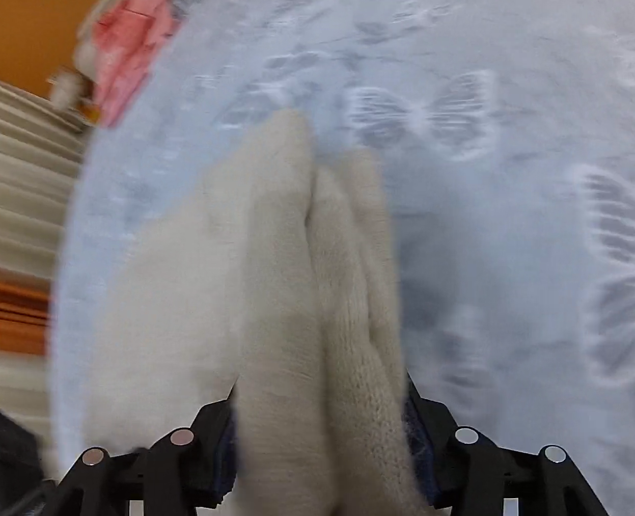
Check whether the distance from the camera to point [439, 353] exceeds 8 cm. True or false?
true
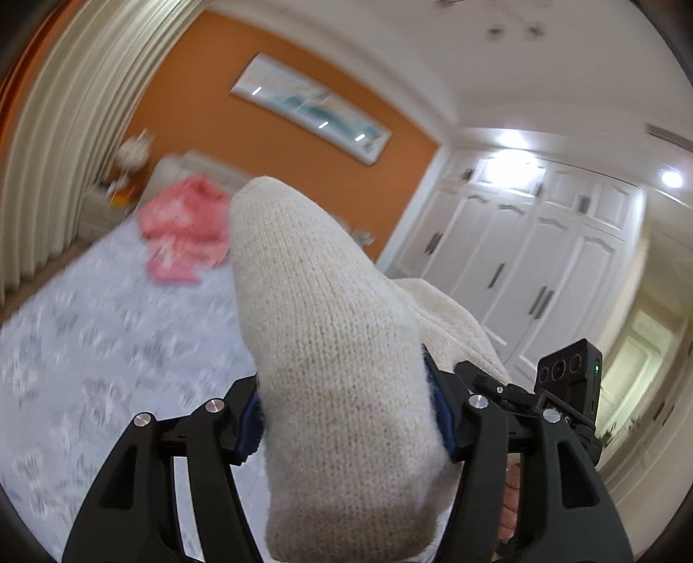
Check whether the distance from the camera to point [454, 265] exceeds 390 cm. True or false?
false
